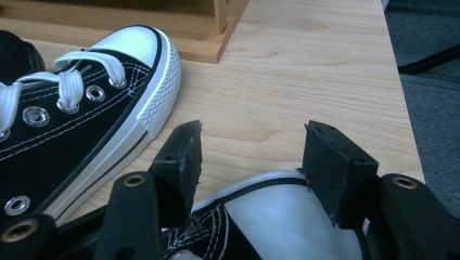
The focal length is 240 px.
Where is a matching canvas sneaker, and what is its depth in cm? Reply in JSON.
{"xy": [85, 113], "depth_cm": 12.5}
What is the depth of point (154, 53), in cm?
16.7
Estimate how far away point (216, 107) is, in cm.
18.9
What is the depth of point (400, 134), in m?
0.166
